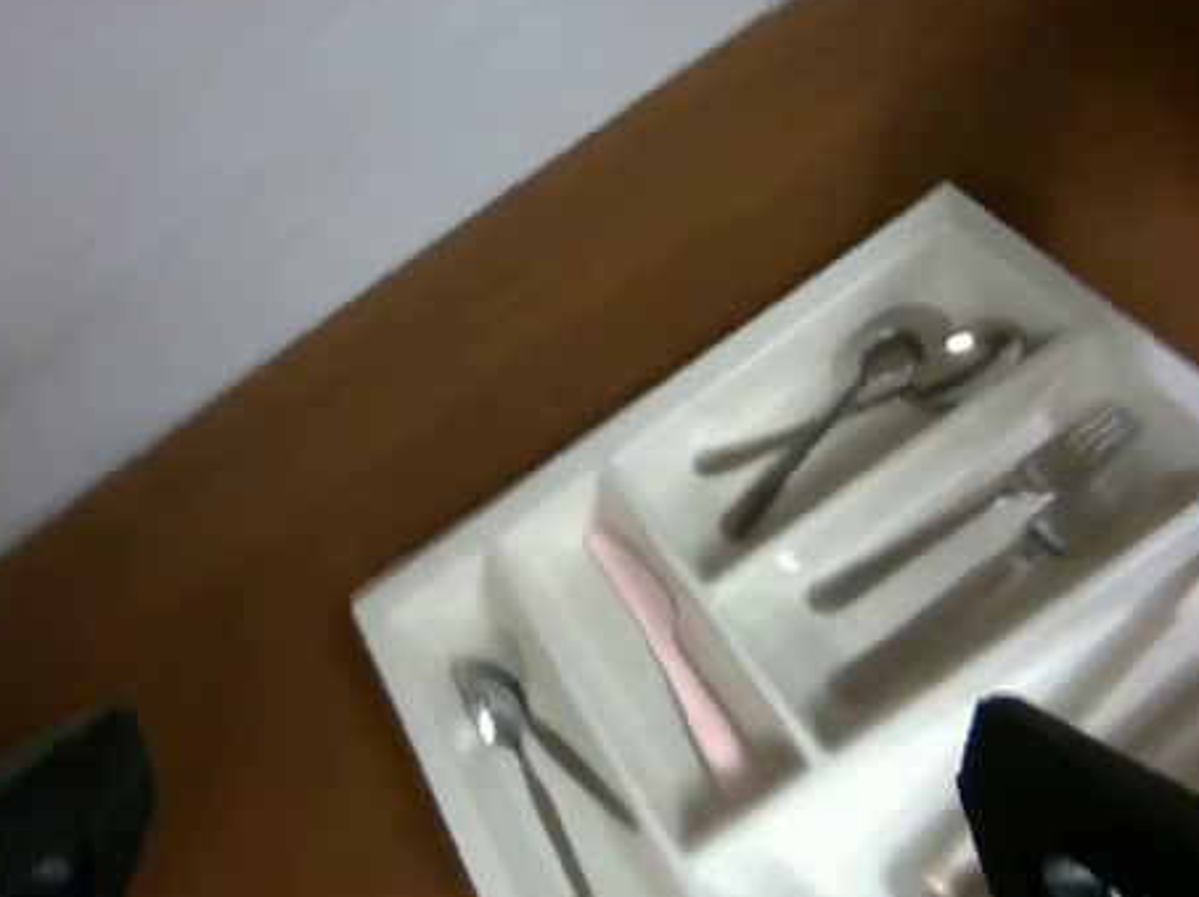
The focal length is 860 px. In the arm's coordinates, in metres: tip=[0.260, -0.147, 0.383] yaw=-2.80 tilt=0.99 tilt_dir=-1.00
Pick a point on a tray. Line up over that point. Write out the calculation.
Tray: at (816, 845)
Going straight down, the gripper lands at: (809, 868)
Gap right in the image ≈ 0.005 m
Gap up in the image ≈ 0.010 m
Image right, in the arm's axes = (cos(yaw), sin(yaw)) = (cos(-2.80), sin(-2.80)) = (-0.942, -0.335)
Image up, in the arm's axes = (-sin(yaw), cos(yaw)) = (0.335, -0.942)
Move = gap right * image right + gap up * image up = 0.005 * (-0.942, -0.335) + 0.010 * (0.335, -0.942) = (-0.001, -0.011) m
Goal = tip + move = (0.260, -0.147) + (-0.001, -0.011) = (0.259, -0.158) m
Length of the move = sqrt((-0.001)^2 + (-0.011)^2) = 0.011 m
Already lined up (within 0.02 m)? 0.011 < 0.02, so yes
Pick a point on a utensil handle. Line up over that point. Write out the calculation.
Utensil handle: at (858, 575)
Going straight down, the gripper lands at: (809, 868)
Gap right in the image ≈ 0.043 m
Gap up in the image ≈ 0.144 m
Image right, in the arm's axes = (cos(yaw), sin(yaw)) = (cos(-2.80), sin(-2.80)) = (-0.942, -0.335)
Image up, in the arm's axes = (-sin(yaw), cos(yaw)) = (0.335, -0.942)
Move = gap right * image right + gap up * image up = 0.043 * (-0.942, -0.335) + 0.144 * (0.335, -0.942) = (0.008, -0.150) m
Goal = tip + move = (0.260, -0.147) + (0.008, -0.150) = (0.268, -0.297) m
Length of the move = sqrt(0.008^2 + (-0.150)^2) = 0.150 m
Already lined up (within 0.02 m)? 0.150 >= 0.02, so no
